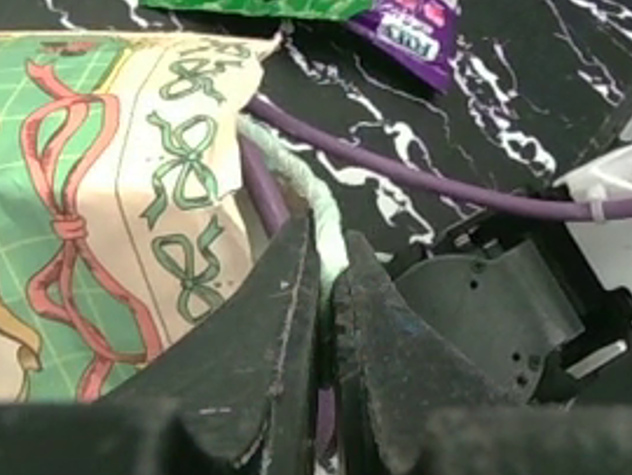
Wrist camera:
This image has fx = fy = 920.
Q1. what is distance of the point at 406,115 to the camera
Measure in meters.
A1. Around 0.571 meters.

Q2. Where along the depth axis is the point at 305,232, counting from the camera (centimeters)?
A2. Around 13.9 centimeters.

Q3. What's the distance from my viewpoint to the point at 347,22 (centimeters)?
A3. Around 55.5 centimeters.

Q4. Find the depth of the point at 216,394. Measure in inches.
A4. Around 3.3 inches.

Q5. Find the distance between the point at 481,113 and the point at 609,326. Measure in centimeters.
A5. Around 26.5 centimeters.

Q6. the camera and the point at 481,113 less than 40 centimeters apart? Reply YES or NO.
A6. NO.

